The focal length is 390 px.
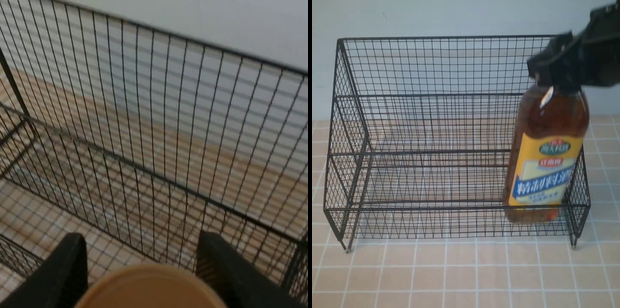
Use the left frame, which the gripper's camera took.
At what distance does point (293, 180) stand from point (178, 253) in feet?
0.57

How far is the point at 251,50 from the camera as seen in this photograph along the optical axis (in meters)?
0.38

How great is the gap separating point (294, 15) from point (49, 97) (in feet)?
1.24

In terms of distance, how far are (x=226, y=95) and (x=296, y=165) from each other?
126mm

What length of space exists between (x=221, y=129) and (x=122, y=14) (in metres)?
0.19

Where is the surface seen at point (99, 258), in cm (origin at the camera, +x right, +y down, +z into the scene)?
(-6.0, 11.6, 42.4)

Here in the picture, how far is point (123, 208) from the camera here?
46.1 centimetres

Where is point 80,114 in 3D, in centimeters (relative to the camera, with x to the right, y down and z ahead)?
(-10.9, -5.9, 57.0)

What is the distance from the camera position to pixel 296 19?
0.34 metres

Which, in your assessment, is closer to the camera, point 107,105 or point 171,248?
point 171,248

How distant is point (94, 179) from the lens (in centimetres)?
49.6

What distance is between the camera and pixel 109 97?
1.886 feet

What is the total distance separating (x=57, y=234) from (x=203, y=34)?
10.68 inches

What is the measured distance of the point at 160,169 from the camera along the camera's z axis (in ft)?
1.65

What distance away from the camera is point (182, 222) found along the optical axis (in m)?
0.45

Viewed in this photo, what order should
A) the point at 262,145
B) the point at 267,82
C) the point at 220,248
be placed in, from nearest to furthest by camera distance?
the point at 220,248, the point at 267,82, the point at 262,145

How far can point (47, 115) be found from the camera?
573 mm

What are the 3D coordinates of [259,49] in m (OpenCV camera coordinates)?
(0.099, -0.098, 0.376)

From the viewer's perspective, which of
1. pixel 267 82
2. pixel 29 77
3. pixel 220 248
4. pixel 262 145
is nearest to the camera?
pixel 220 248

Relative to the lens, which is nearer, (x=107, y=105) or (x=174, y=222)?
(x=174, y=222)

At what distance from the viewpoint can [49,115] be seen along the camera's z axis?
56.3 centimetres

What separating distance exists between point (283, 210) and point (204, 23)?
9.24 inches
